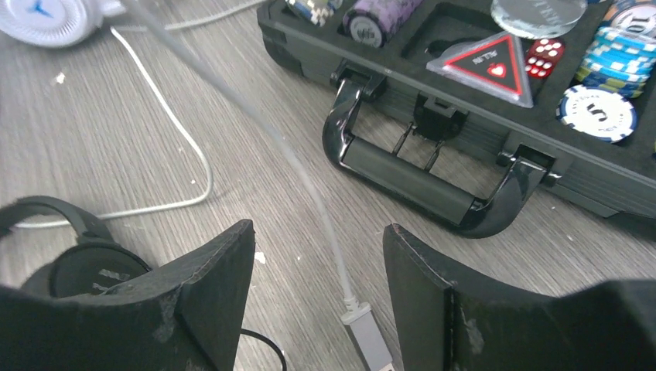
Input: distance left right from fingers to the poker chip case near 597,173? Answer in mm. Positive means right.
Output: 156
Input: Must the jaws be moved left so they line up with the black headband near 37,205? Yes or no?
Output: Yes
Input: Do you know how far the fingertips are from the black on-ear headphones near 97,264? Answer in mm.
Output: 134
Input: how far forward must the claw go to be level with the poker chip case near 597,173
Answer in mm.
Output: 43
